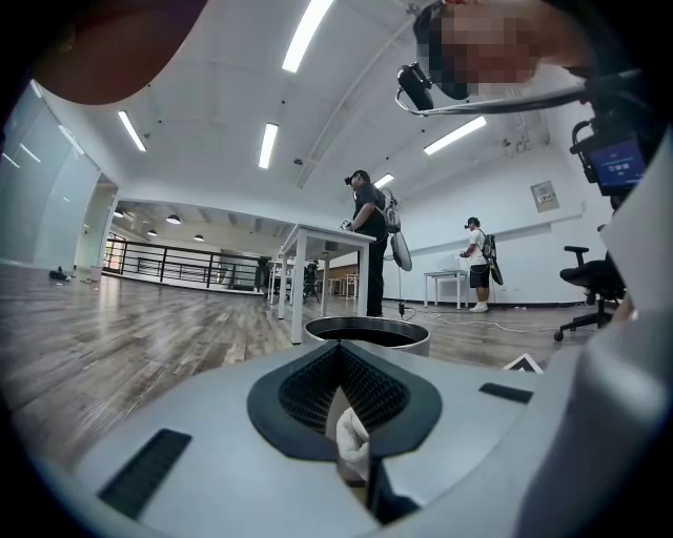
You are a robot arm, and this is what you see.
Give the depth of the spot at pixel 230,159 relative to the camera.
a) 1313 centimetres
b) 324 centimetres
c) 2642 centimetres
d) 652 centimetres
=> b
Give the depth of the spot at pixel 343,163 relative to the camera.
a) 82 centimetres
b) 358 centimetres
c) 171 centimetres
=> b
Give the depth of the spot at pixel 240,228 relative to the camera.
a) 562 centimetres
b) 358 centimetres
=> a
